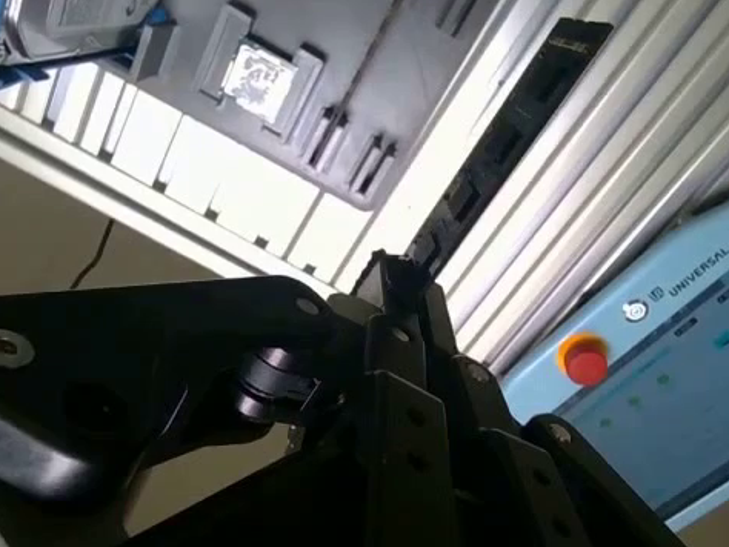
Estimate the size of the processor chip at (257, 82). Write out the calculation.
Actual size ≈ 3.7 cm
Edges: (245, 108), (273, 52)
Size in pixels = √((273 - 245)² + (108 - 52)²) = 63 px
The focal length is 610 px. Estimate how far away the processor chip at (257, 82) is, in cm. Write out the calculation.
Depth = focal length · actual size / size in pixels = 610 · 3.7 / 63 = 35.8 cm
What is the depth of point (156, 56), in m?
0.35
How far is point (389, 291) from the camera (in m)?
0.14
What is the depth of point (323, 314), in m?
0.11
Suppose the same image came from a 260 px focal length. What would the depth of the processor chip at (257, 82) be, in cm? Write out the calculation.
Depth = focal length · actual size / size in pixels = 260 · 3.7 / 63 = 15.3 cm
